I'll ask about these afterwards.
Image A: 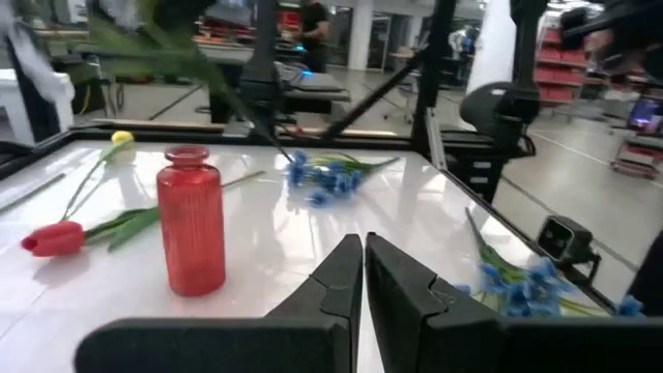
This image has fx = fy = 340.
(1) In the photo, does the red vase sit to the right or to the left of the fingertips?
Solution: left
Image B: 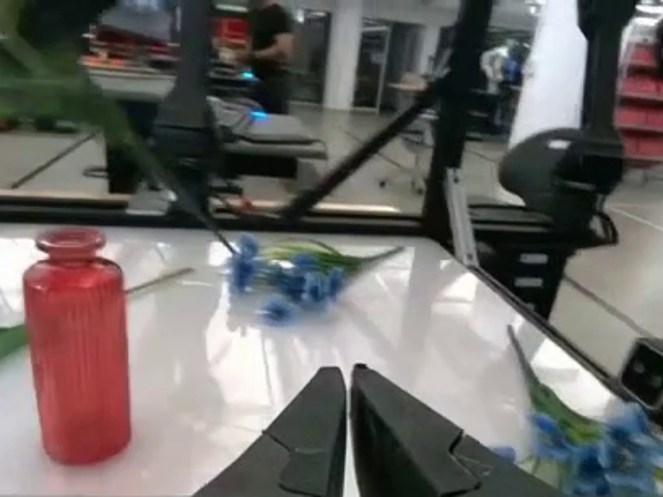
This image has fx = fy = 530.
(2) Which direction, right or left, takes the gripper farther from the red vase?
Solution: right
